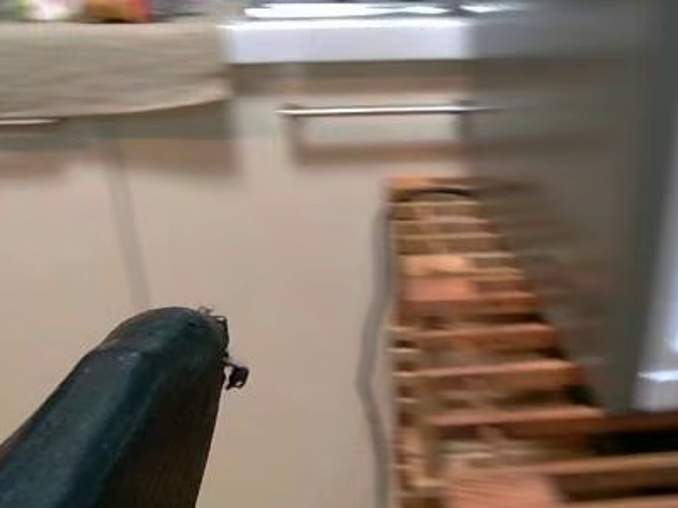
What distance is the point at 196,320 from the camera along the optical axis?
9.3 cm

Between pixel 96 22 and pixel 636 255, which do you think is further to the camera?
pixel 96 22

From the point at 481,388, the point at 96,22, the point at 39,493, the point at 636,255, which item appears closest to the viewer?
the point at 39,493

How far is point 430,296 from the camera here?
507mm

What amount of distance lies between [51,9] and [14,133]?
13.1cm

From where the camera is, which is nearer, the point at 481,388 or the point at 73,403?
the point at 73,403

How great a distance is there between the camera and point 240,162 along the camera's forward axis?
75.5 centimetres

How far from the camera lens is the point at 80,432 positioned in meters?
0.067

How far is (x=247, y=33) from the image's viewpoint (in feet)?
2.277

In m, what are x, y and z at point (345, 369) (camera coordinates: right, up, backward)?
(0.009, -0.144, -0.862)

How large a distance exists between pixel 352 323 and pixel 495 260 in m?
0.310

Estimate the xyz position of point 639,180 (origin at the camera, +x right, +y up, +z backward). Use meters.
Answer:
(0.138, 0.034, -0.304)

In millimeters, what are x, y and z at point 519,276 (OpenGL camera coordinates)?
(138, -16, -518)

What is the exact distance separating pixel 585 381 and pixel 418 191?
38.2cm

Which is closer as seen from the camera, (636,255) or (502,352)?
(636,255)

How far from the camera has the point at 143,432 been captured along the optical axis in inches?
2.82

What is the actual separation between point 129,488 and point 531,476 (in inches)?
11.91

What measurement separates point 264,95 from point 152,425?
680 mm

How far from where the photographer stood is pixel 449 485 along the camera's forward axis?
1.113 ft

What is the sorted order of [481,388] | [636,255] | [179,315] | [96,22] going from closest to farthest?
1. [179,315]
2. [636,255]
3. [481,388]
4. [96,22]

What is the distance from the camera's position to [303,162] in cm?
75.6

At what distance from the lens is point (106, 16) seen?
69.8 cm

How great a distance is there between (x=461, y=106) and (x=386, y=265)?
7.98 inches
